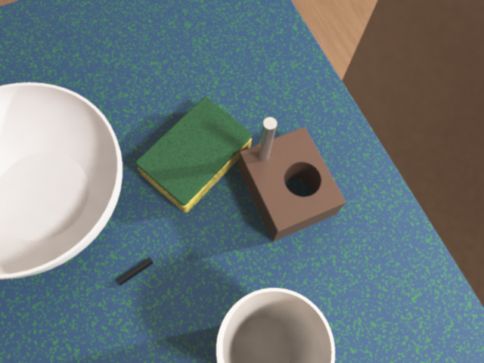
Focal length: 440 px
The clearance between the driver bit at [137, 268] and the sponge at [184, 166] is 4.6cm.
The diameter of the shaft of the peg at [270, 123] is 0.9cm.
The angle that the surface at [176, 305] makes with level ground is 0°.
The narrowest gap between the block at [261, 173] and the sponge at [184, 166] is 0.5cm.
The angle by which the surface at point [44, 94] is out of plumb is 12°.
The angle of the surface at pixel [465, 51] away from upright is 0°.
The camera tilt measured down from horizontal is 69°.
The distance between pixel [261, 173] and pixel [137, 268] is 12.4cm.
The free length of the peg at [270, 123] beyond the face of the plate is 5.6cm.
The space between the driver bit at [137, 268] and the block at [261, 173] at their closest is 9.7cm.
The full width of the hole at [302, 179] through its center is 3.0cm.
